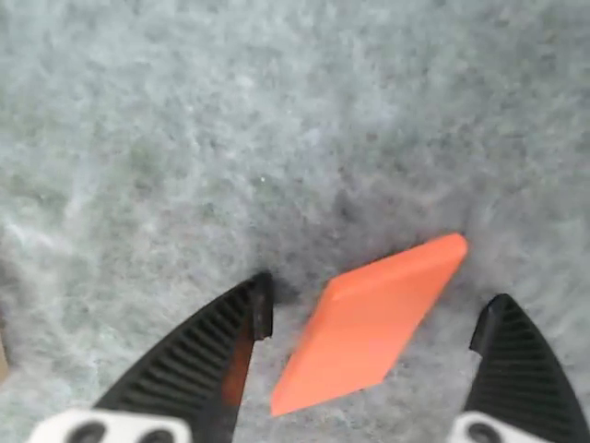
> the spot at pixel (282, 243) further from lens than the spot at pixel (411, 27)
(yes/no)
Yes
> the spot at pixel (494, 385) further from lens than the spot at pixel (393, 311)
(yes/no)
No
> How far is the spot at pixel (497, 15) from where the picture was taken?
8.8 centimeters
> How distant is the spot at pixel (236, 168) from the spot at pixel (393, 311)?
5.6 centimeters
> Tell me the distance between the camera and the spot at pixel (236, 168).
10.3 centimeters
> What's the depth to the spot at pixel (562, 229)?
10.8 centimeters
